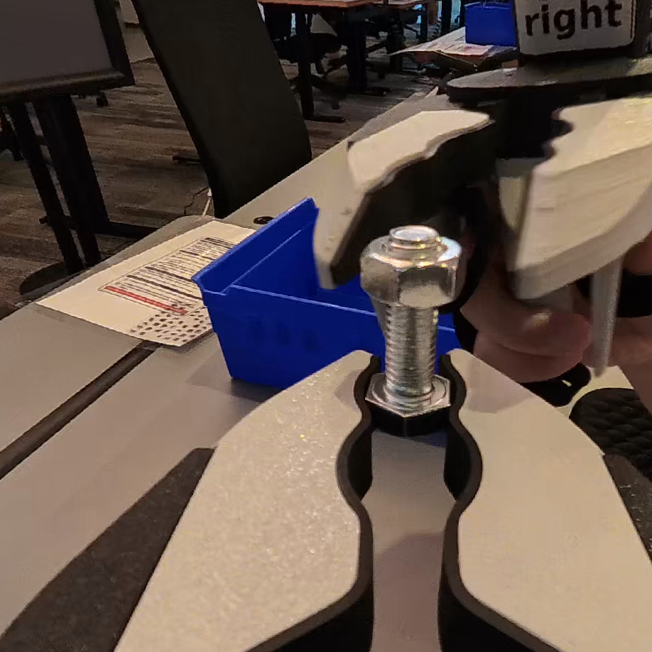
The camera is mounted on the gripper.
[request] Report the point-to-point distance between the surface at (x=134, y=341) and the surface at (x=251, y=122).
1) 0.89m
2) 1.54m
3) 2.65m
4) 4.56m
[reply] 1)
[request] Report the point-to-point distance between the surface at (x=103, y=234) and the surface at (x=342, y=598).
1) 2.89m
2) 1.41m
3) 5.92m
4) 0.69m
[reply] 1)
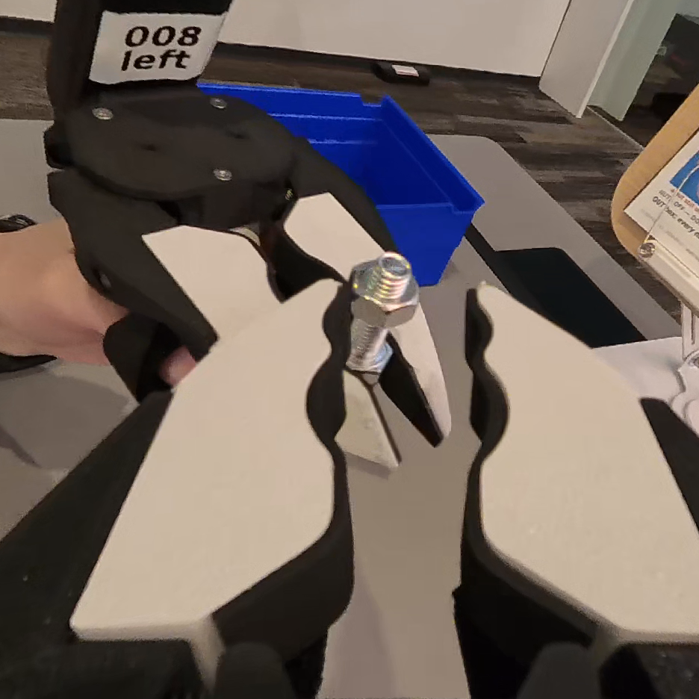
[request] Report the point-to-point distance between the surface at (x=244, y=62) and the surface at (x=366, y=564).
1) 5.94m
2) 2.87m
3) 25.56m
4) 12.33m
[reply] 2)
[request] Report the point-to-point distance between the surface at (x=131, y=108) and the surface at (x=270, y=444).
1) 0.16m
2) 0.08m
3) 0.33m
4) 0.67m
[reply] 1)
